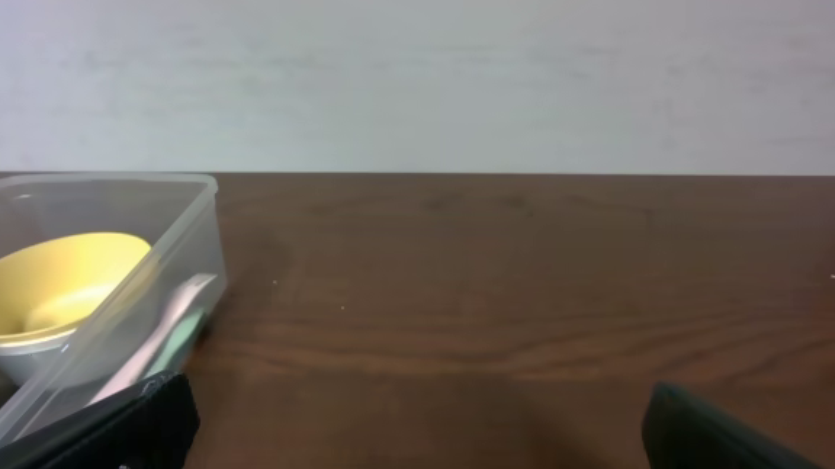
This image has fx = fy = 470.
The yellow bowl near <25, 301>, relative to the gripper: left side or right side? left
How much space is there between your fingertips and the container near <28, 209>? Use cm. 41.7 cm
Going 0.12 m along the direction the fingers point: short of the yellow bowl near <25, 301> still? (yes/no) yes
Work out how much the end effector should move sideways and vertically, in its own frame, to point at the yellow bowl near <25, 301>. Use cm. 27.6 cm to the left / 10.3 cm down
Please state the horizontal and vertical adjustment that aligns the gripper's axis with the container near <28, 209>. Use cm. 30.8 cm to the left / 5.9 cm down
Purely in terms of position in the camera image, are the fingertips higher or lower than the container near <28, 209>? lower
